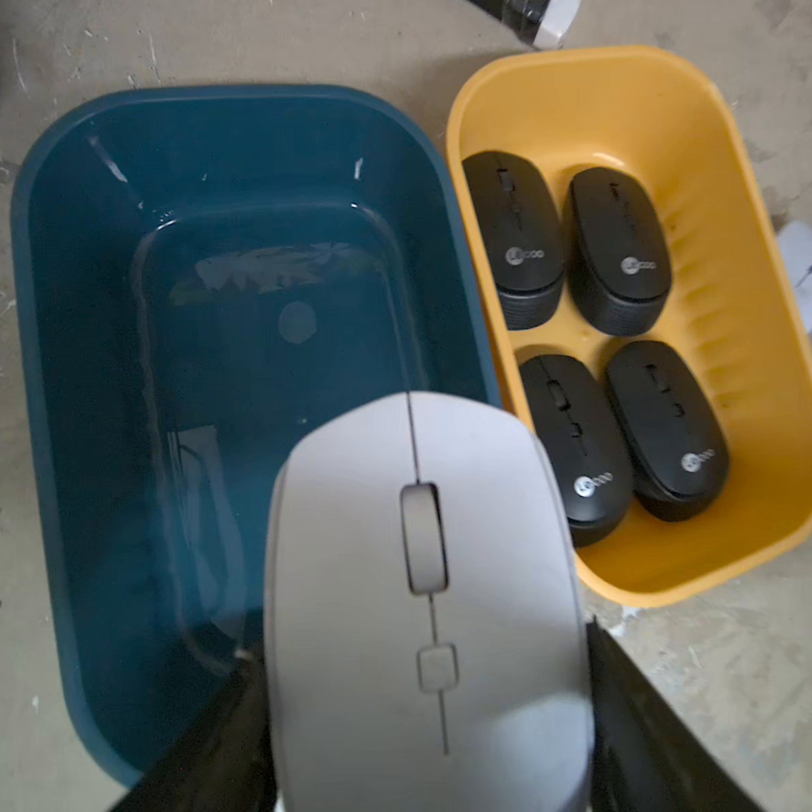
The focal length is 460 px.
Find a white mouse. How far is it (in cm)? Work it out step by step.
Location: (430, 672)
Endpoints: (265, 602), (578, 602)
Apparent size = 578 − 265 = 313 px
Physical size ≈ 5.5 cm
Distance = focal length × physical size / apparent size = 460 × 5.5 / 313 = 8.1 cm
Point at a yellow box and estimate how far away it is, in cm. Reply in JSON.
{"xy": [624, 108], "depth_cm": 25.9}
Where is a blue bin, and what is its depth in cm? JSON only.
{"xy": [245, 283], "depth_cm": 23.3}
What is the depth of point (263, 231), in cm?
23.8
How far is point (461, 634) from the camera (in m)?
0.078
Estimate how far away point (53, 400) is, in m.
0.157
